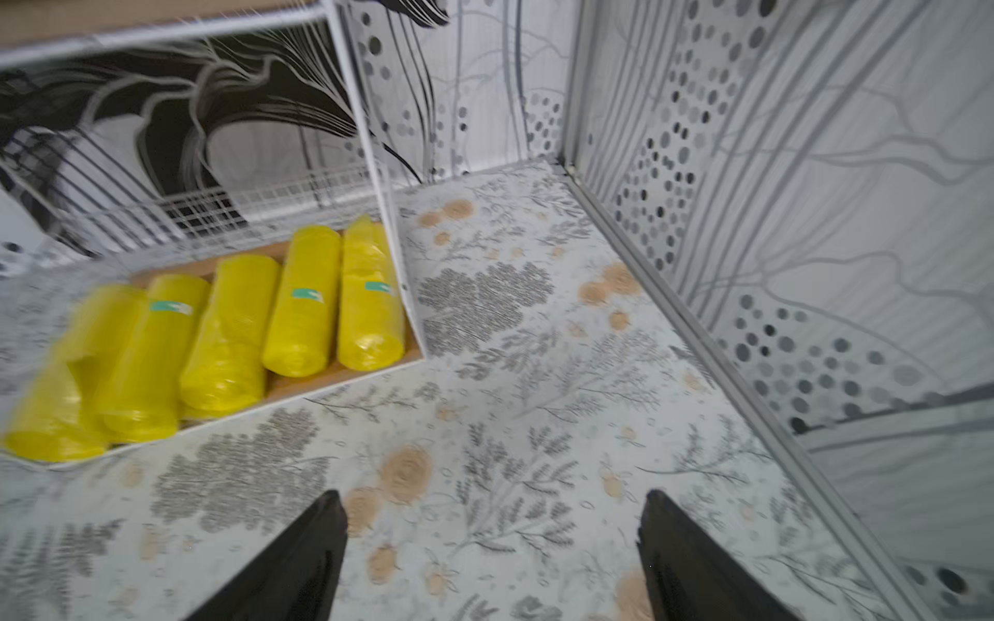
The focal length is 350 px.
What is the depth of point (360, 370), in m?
0.299
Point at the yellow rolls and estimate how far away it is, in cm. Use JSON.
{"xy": [225, 334], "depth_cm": 27.7}
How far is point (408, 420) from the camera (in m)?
0.292
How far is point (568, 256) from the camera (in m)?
0.395
